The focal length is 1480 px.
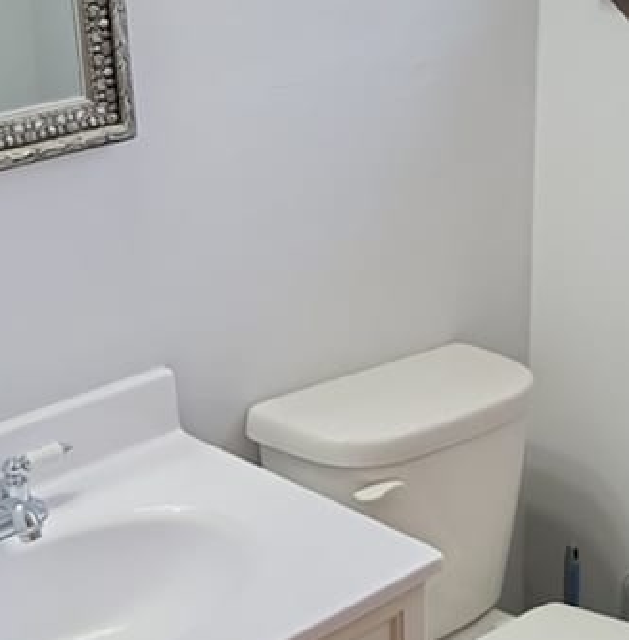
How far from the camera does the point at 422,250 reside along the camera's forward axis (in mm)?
2121

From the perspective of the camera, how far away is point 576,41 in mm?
2133

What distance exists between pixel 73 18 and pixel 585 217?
2.91 ft

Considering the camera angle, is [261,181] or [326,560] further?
[261,181]

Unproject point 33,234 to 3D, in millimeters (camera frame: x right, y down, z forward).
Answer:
(-312, -95, 1677)

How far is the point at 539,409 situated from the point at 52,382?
0.92 m

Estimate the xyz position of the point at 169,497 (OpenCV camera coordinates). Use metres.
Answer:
(-0.16, 0.20, 1.70)

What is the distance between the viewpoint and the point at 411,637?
1.57 m

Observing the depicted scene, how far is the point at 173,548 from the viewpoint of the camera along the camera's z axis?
1669 millimetres

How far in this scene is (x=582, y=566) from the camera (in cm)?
235

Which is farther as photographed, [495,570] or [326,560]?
[495,570]

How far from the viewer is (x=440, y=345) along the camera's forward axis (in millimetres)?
2184

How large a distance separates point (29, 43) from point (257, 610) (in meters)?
0.66

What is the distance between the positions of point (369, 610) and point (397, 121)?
0.78 metres

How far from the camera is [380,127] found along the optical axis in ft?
6.59

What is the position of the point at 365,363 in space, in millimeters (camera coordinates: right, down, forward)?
(72, 61, 2089)

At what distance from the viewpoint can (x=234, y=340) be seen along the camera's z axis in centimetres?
191

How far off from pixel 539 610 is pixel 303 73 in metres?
0.78

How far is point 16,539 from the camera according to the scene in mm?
1626

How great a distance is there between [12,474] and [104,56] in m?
0.47

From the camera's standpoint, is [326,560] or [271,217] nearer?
[326,560]
